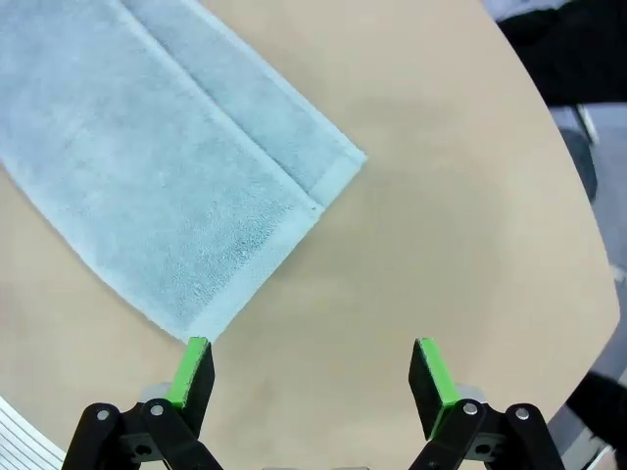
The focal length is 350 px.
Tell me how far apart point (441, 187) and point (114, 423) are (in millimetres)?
273

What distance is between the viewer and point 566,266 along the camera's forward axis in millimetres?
335

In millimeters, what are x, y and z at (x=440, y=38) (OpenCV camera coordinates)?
(107, -173, 254)

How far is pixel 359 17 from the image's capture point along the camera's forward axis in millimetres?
237

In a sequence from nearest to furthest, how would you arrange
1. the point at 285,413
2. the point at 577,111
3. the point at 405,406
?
the point at 285,413
the point at 405,406
the point at 577,111

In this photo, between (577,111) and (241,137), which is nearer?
(241,137)

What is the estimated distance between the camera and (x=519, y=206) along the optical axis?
30.2cm

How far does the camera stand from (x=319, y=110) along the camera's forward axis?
24.5 cm

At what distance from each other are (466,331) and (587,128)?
177.2 centimetres

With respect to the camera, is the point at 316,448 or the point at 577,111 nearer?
the point at 316,448

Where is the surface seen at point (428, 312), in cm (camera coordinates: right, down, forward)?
(10.0, 6.2, 29.6)

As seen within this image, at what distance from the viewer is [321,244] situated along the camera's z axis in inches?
10.37

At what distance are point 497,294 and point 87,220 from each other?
1.186 feet

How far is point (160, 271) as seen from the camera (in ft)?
0.787

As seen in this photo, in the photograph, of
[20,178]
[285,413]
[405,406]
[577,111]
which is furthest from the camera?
[577,111]

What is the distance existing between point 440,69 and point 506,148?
0.096 meters

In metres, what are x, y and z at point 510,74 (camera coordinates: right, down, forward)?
(0.188, -0.160, 0.276)

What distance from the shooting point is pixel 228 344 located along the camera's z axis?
0.857 feet

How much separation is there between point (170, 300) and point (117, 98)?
0.153 meters

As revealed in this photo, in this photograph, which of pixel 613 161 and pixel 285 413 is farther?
pixel 613 161

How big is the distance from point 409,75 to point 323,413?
0.296 m

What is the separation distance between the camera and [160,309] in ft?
0.802

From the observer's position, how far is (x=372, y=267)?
276mm
